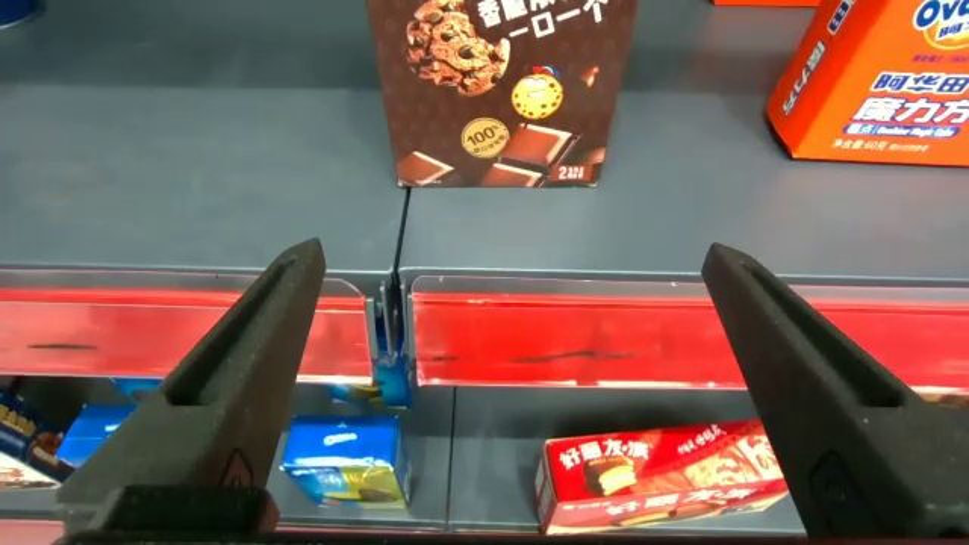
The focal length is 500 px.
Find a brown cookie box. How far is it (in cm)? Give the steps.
Location: (459, 52)
Edge pixels: (385, 93), (616, 93)
Apparent span = 616 - 385 = 231 px
Real span ≈ 8.8 cm
Distance = focal length * real span / apparent span = 500 * 8.8 / 231 = 19.0 cm
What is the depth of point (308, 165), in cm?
23.7
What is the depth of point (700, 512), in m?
0.479
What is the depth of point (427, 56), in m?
0.176
